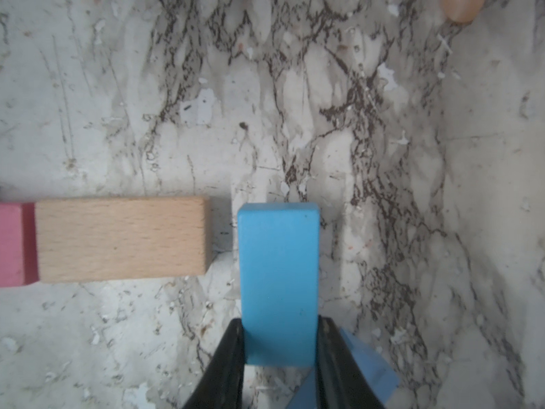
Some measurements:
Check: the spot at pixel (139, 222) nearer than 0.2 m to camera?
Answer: Yes
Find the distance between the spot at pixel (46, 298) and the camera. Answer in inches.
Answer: The camera is 3.9 in from the spot at pixel (46, 298).
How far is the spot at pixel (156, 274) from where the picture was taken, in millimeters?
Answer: Close to 89 mm.
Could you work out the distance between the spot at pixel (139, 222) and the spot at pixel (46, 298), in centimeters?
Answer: approx 5.7 cm
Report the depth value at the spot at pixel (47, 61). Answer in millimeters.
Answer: 95 mm, roughly.
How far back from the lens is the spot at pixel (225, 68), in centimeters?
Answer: That's 10.2 cm.
